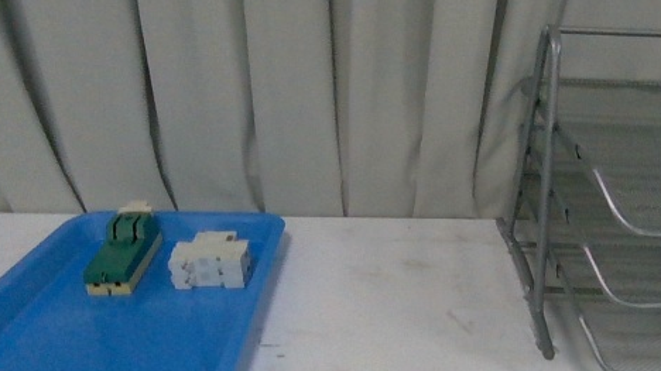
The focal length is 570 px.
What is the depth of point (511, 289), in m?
0.615
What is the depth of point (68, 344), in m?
0.520
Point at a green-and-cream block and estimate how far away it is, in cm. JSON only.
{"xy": [124, 258], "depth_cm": 59.3}
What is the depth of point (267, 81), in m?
0.636
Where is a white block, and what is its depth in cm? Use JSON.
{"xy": [212, 261], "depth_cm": 58.5}
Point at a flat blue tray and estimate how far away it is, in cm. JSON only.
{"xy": [65, 346], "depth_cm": 51.8}
